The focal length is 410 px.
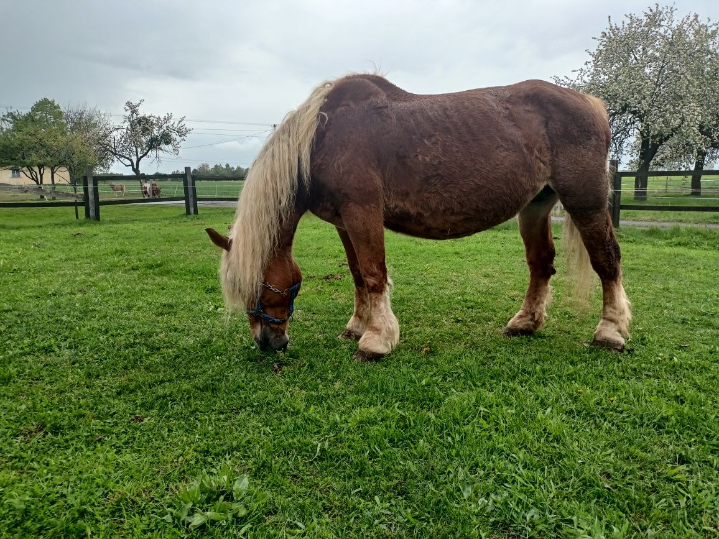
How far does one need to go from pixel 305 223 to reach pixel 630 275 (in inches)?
366

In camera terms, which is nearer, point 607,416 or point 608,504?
point 608,504

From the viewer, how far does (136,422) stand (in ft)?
7.86

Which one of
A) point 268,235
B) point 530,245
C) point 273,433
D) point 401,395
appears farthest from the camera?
point 530,245

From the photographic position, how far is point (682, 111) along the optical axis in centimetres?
1752

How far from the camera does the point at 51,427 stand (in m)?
2.30

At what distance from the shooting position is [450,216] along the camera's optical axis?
11.1 feet

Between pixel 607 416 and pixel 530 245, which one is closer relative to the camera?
pixel 607 416

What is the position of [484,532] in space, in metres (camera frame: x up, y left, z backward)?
(-1.05, -0.50, -1.63)

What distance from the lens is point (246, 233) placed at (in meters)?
3.14

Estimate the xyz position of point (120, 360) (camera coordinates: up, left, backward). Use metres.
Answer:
(-0.72, 1.88, -3.21)

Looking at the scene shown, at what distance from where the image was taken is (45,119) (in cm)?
3478

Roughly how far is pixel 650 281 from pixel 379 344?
471cm

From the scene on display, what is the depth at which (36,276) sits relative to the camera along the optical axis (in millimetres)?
5645

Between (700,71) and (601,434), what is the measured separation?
24.1 metres

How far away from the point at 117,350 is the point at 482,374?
2951 millimetres

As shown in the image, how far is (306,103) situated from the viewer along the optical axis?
3381 millimetres

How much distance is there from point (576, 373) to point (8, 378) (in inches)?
158

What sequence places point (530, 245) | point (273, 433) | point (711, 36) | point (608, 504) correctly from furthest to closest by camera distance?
point (711, 36)
point (530, 245)
point (273, 433)
point (608, 504)

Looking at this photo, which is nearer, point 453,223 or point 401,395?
point 401,395

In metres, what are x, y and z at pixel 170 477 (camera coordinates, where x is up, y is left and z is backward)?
(-0.99, 0.90, -1.94)

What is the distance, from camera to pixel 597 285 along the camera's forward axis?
5.58m

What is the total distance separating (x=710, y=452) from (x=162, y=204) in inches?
813
